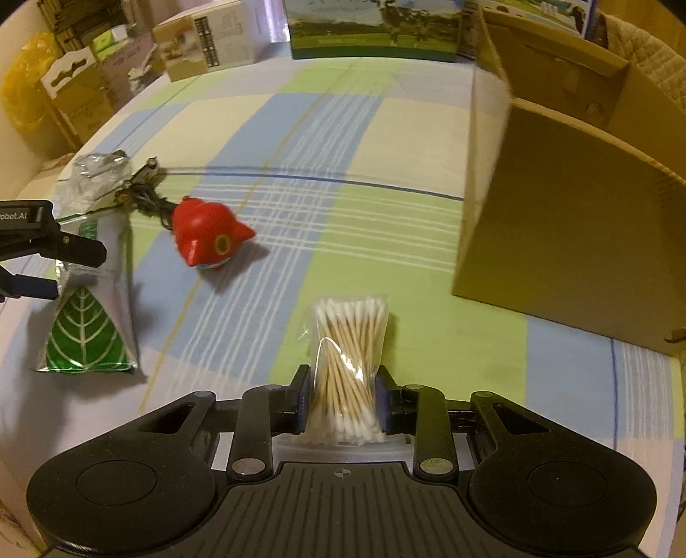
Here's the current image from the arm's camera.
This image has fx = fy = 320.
Q: From this vantage point, how far off is the open cardboard box @ x=570, y=206?
A: The open cardboard box @ x=570, y=206 lies at roughly 10.9 centimeters from the camera.
Q: Which is nearer to the camera, would you say: the surface at x=410, y=401 or the small white box @ x=210, y=38?
A: Between the surface at x=410, y=401 and the small white box @ x=210, y=38, the one closer to the camera is the surface at x=410, y=401.
Q: How far does the camera sit from the surface at x=318, y=212?
A: The range from the camera to the surface at x=318, y=212 is 24.4 centimeters.
Q: The red bird toy @ x=208, y=238 is how far from the camera?
A: The camera is separated from the red bird toy @ x=208, y=238 by 19.2 centimeters.
Q: Guess how far the surface at x=160, y=262 is from the lens.
A: The picture puts the surface at x=160, y=262 at a depth of 23.2 centimeters.
Q: Which lies at the greater depth: the surface at x=442, y=235 or the surface at x=284, y=100?
A: From the camera's viewpoint, the farther of the surface at x=442, y=235 and the surface at x=284, y=100 is the surface at x=284, y=100.
Q: Relative to the camera, is the surface at x=414, y=547 nearer than the surface at x=140, y=316?
A: yes
